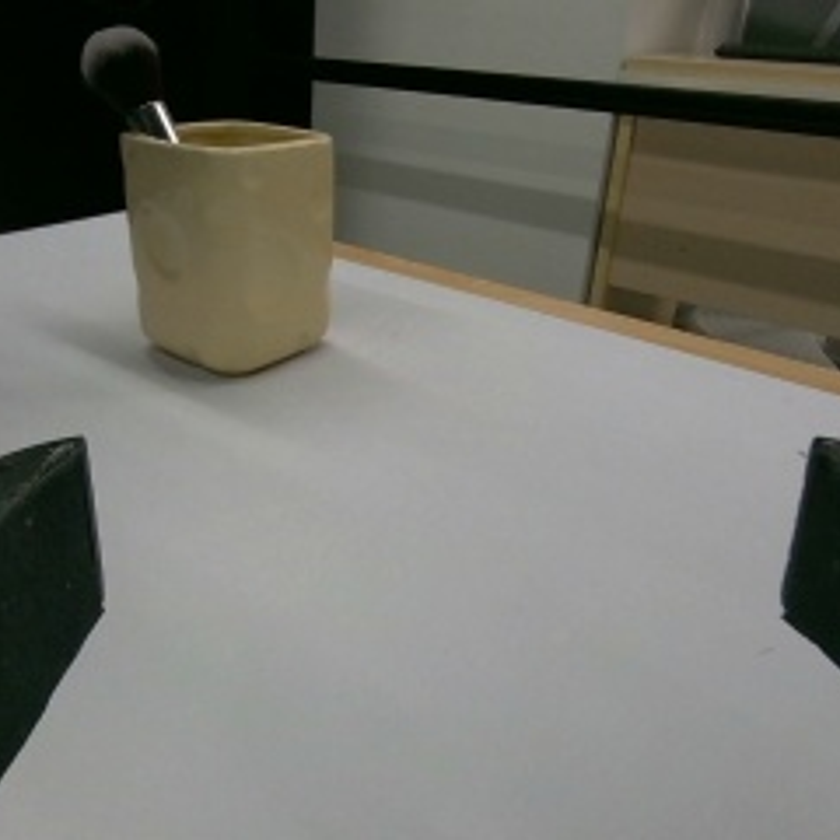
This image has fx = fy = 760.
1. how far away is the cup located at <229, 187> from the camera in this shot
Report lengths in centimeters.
33.4 cm.
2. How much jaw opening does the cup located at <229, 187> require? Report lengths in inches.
3.9 in.
